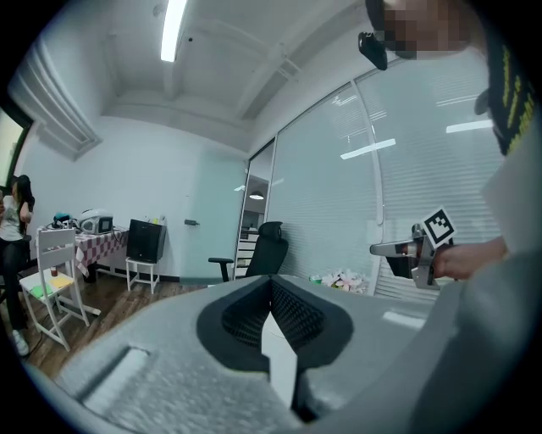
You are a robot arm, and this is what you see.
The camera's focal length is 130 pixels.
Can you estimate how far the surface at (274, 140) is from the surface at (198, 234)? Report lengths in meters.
1.88
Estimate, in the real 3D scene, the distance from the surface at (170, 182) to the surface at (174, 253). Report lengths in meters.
1.12
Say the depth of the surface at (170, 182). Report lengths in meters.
1.68
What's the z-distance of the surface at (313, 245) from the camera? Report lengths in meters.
0.89
